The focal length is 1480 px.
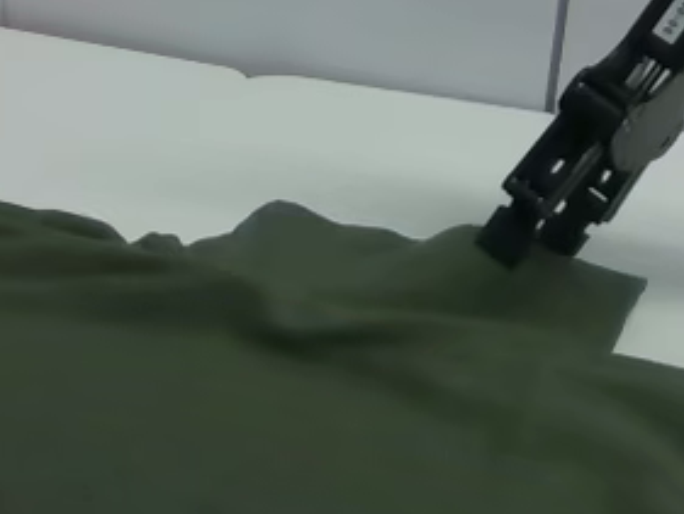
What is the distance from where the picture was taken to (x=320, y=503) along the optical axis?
0.452 metres

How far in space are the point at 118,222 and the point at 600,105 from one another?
0.224 metres

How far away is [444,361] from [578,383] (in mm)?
48

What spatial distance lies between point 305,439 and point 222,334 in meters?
0.085

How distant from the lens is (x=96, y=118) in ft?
2.706

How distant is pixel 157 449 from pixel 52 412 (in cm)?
4.3

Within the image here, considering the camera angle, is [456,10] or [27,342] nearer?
[27,342]

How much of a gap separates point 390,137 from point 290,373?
314 mm

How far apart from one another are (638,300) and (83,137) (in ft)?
1.041

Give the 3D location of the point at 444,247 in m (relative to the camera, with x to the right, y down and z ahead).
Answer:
(0.044, -0.004, 0.643)

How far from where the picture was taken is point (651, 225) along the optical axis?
0.717 meters

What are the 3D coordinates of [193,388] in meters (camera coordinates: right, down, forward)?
(-0.052, 0.046, 0.518)

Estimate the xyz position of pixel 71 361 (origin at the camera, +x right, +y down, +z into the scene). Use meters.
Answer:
(-0.097, 0.038, 0.529)

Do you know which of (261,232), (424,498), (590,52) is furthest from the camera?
(590,52)

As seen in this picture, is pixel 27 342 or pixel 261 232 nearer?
pixel 27 342

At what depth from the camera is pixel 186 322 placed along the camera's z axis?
56.6cm

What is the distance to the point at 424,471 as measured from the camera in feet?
1.555

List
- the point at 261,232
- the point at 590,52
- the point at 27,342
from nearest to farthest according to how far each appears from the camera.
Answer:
the point at 27,342, the point at 261,232, the point at 590,52

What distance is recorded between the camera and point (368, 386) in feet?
1.733

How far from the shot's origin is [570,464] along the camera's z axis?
19.05 inches

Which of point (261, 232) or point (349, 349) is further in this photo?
point (261, 232)

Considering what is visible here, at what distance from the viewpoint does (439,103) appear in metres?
0.901

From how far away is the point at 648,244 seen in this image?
27.23 inches
